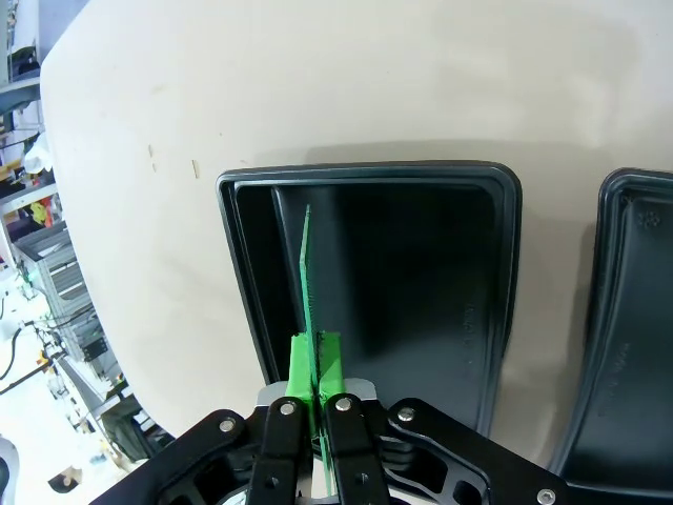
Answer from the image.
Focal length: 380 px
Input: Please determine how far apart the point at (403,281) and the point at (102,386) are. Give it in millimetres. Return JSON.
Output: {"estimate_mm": 2636}
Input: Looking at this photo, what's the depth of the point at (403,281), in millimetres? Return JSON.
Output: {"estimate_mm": 178}
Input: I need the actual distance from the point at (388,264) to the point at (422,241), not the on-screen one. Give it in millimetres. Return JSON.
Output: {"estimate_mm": 22}
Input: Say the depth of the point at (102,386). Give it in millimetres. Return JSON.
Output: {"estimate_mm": 2105}
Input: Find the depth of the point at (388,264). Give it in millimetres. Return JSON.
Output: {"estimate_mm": 179}
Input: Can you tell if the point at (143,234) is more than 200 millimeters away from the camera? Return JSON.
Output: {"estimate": true}
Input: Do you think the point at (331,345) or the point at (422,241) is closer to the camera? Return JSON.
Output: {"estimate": "point at (331,345)"}
